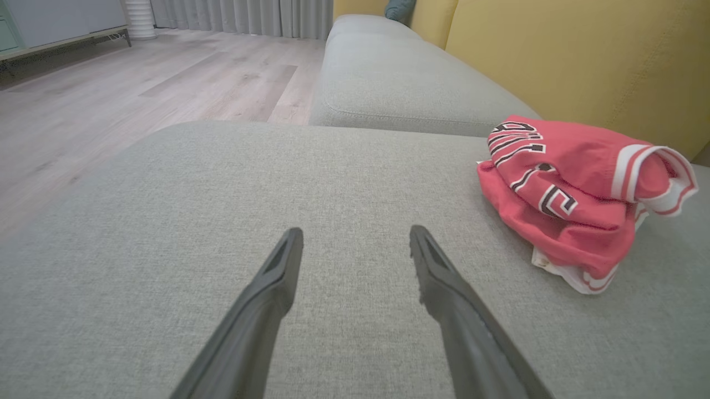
> Quick one: depth of the surface at (x=193, y=221)?
Options: 40.1 cm | 6.6 cm | 12.0 cm | 21.9 cm
21.9 cm
> Where along the depth axis is the surface at (x=99, y=373), counting from the camera?
Options: 13.6 cm | 3.2 cm | 6.6 cm
13.6 cm
> Is the surface at (x=64, y=112) nearer the camera than the surface at (x=74, y=141) is?
Options: Yes | No
No
> From the camera, how far is the surface at (x=167, y=380)?
Options: 25.6 cm | 13.7 cm | 7.3 cm | 47.8 cm
13.7 cm
